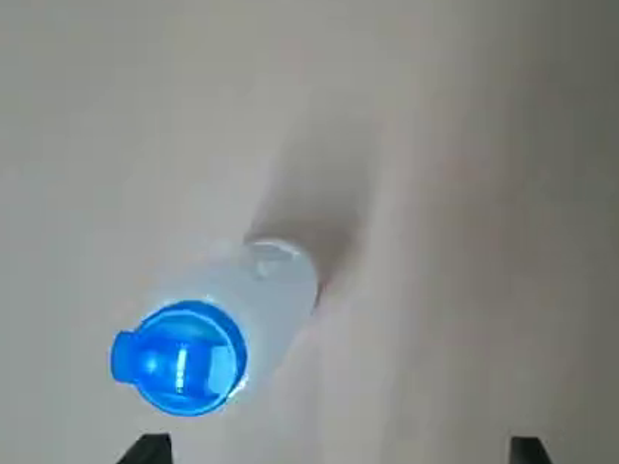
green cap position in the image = No green cap in this image
